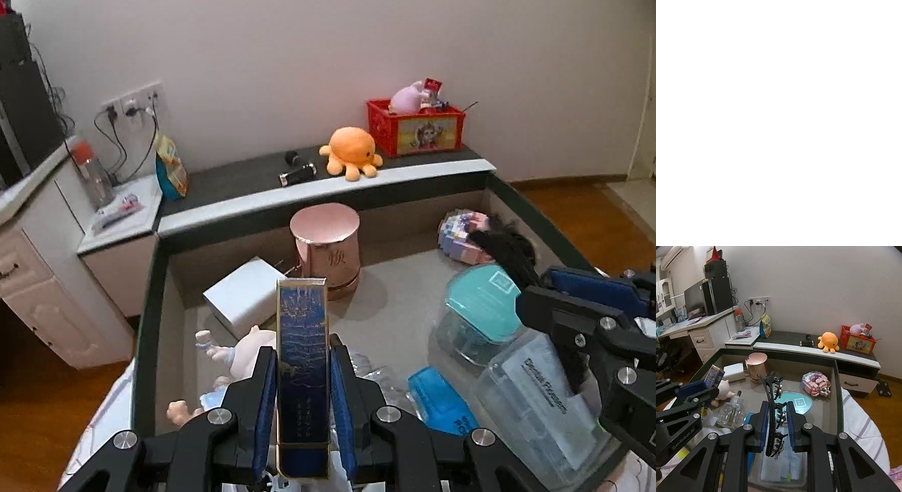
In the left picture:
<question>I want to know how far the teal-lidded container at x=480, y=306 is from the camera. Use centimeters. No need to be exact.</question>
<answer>16</answer>
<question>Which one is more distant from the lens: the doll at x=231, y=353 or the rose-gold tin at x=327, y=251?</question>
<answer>rose-gold tin</answer>
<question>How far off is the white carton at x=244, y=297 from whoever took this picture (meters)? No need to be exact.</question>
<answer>0.20</answer>
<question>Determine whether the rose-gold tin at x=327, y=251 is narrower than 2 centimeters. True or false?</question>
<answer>false</answer>
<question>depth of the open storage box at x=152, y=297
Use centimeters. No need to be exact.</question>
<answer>18</answer>
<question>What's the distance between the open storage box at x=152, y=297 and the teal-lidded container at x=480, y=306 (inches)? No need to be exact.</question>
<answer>8</answer>
